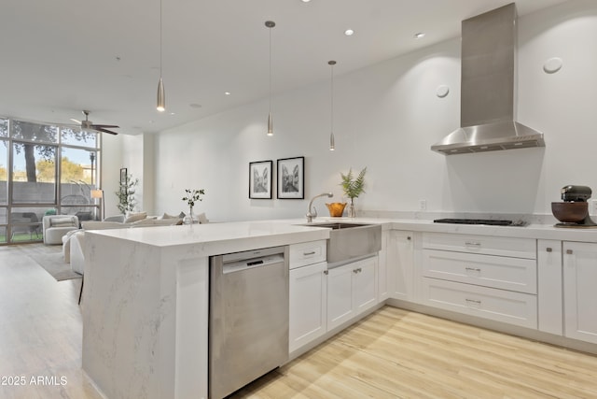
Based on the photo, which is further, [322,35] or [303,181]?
[303,181]

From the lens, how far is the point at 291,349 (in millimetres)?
2105

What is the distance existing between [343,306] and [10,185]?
9.34 meters

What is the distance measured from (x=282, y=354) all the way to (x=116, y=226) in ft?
10.8

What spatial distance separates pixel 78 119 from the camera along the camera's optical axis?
7336 millimetres

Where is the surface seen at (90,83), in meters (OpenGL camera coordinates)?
(-3.45, 1.92, -5.04)

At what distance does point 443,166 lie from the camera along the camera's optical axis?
360 cm

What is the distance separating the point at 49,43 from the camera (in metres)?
3.73

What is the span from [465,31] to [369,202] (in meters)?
2.21

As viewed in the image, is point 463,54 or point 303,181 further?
point 303,181

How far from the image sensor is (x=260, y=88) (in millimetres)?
5211

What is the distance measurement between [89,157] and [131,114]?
3.68 m

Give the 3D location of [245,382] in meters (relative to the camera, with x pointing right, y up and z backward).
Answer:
(-0.31, -1.07, -1.78)

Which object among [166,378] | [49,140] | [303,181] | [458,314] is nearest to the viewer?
[166,378]

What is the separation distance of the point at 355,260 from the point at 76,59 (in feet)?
14.9

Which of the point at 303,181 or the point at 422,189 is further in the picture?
the point at 303,181

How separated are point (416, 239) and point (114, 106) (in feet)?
20.8

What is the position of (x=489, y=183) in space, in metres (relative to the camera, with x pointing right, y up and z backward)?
(2.07, 0.17, -3.29)

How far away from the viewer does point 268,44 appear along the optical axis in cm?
372

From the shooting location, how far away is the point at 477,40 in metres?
3.13

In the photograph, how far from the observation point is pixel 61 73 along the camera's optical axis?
463 cm

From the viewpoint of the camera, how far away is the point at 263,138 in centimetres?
574

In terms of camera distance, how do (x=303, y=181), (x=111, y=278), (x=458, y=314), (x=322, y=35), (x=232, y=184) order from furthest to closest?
1. (x=232, y=184)
2. (x=303, y=181)
3. (x=322, y=35)
4. (x=458, y=314)
5. (x=111, y=278)
